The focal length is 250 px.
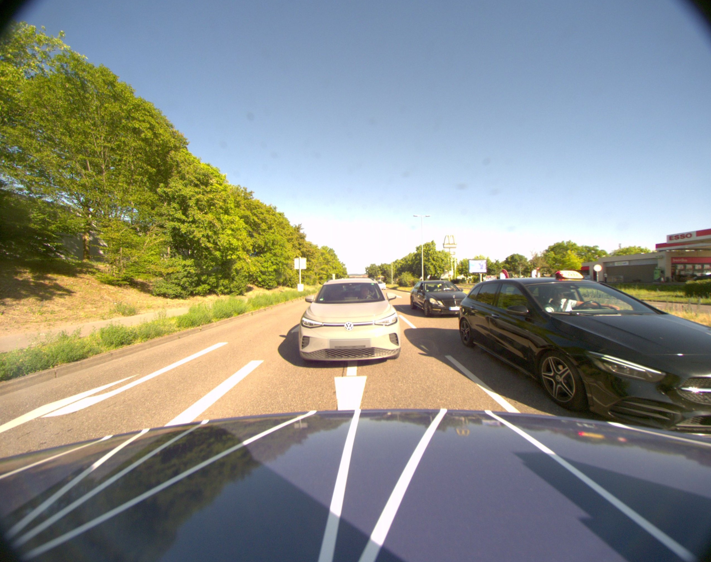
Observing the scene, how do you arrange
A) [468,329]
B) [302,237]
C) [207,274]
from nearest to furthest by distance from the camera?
[468,329] → [207,274] → [302,237]

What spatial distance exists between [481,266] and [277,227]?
42048 millimetres

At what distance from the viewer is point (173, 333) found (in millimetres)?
7796

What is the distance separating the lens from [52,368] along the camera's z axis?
471cm

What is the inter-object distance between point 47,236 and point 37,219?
1.47 metres

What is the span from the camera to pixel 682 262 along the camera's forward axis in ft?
112

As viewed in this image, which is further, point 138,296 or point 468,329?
point 138,296

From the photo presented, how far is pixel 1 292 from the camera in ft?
30.0

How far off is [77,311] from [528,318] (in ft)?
49.5

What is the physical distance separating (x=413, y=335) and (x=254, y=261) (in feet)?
62.7

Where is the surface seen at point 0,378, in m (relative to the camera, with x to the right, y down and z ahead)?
(-5.37, 1.47, 3.90)

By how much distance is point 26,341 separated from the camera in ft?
22.5

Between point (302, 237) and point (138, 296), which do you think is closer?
point (138, 296)

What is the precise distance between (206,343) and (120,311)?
21.1 ft

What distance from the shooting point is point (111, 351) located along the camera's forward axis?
228 inches

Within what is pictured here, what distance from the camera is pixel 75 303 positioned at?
1047 centimetres

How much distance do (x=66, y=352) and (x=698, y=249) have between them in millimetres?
61192

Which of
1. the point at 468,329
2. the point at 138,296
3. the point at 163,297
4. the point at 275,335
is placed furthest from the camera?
the point at 163,297

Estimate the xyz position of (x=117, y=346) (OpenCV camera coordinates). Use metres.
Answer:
(-5.43, 1.49, 5.87)

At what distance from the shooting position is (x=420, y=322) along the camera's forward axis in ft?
31.6

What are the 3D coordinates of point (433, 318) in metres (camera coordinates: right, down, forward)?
(3.23, 1.56, 10.46)

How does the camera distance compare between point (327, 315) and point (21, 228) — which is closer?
point (327, 315)

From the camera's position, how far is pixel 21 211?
416 inches
